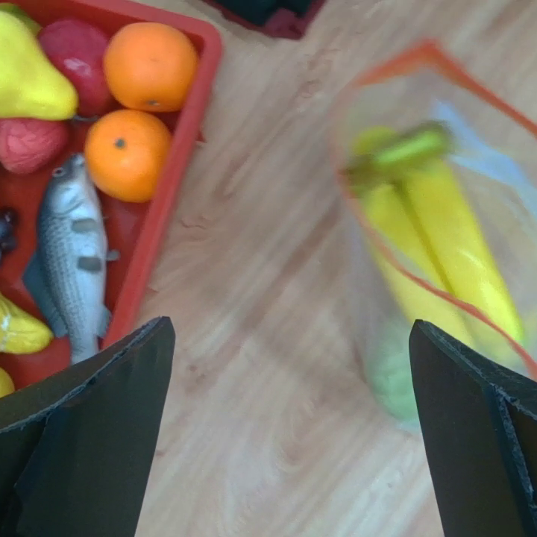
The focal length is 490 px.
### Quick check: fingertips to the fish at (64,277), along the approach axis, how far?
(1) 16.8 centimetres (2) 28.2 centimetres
(1) 16.8 centimetres

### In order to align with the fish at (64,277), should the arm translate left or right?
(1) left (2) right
(1) left

